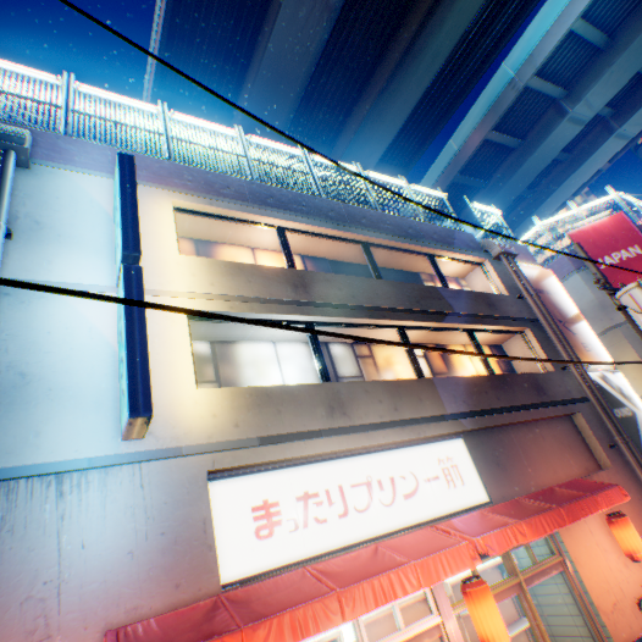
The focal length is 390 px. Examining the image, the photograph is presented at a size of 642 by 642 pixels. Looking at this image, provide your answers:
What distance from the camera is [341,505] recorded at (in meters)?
6.81

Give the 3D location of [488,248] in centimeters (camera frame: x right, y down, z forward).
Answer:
(636, -273, 1508)

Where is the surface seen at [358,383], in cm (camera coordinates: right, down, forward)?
(79, 135, 830)

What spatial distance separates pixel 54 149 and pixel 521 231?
3627cm

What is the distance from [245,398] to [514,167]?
29566 mm

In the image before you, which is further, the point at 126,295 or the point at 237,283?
the point at 237,283

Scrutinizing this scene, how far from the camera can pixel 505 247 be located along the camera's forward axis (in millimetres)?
15100

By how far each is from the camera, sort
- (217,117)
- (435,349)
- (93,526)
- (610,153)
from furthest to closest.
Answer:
(610,153) → (217,117) → (93,526) → (435,349)

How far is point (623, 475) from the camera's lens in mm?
11066

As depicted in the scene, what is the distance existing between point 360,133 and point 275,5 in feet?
26.0

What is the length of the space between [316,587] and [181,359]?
406cm

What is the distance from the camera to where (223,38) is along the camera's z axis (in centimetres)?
1928

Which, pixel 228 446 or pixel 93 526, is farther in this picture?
pixel 228 446

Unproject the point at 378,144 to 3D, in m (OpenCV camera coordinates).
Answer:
(3.60, -10.97, 24.89)

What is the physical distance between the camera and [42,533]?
4.55m

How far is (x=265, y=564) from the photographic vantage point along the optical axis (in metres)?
5.71

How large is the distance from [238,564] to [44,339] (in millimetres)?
4426

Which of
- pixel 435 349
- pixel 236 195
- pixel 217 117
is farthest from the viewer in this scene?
pixel 217 117

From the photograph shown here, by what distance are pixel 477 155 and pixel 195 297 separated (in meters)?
27.6

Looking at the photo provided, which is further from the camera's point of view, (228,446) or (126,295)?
(228,446)

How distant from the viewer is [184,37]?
18.9 metres

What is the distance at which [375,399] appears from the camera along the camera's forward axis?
8274 mm

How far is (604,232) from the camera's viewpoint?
61.4 ft
